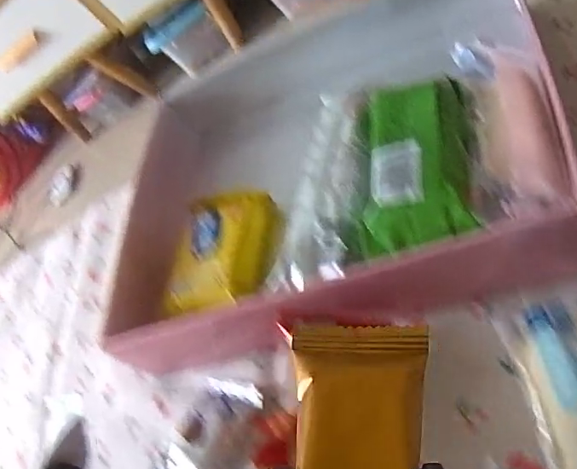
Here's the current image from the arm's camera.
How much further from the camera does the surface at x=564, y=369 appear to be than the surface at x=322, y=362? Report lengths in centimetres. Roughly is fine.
7
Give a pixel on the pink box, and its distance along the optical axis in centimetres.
x=349, y=302, 27 centimeters
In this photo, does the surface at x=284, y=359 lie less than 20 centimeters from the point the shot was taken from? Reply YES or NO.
NO
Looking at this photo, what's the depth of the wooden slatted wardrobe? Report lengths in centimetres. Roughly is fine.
not in view
